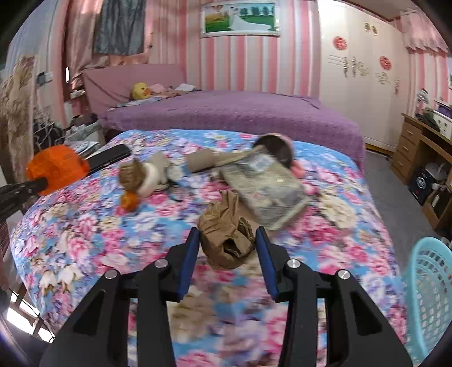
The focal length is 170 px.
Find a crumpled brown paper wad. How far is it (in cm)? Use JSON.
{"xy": [226, 237], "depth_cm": 10.6}
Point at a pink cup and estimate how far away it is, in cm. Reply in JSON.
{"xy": [278, 149], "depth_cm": 27.8}
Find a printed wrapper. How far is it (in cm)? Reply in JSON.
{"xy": [265, 189], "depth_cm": 24.0}
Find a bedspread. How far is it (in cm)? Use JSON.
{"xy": [84, 240], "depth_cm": 16.8}
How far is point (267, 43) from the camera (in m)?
2.02
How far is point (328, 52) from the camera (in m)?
1.41
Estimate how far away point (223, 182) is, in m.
0.29
